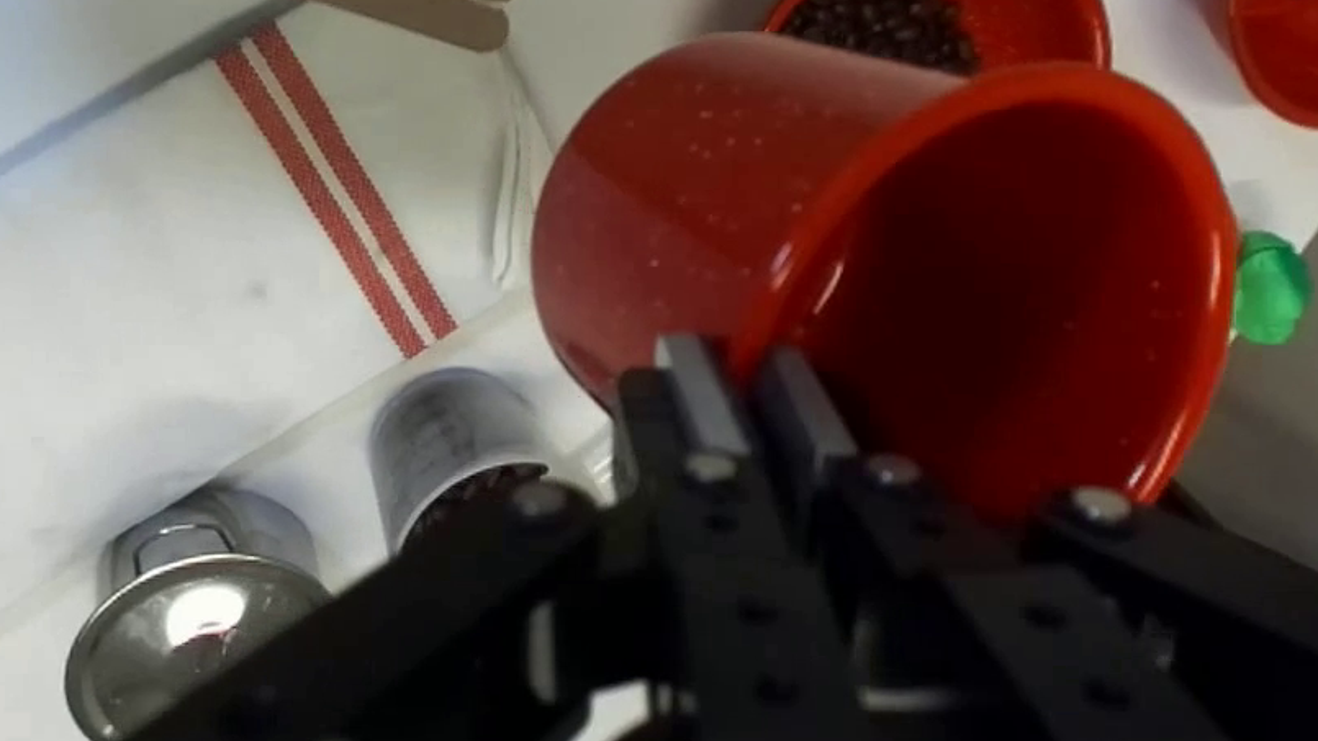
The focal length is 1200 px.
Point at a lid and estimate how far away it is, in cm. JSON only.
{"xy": [200, 609], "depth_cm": 43.1}
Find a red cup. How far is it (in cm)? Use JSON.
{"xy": [965, 233], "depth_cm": 22.6}
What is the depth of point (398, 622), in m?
0.10
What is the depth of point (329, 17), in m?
0.41
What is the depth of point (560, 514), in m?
0.12
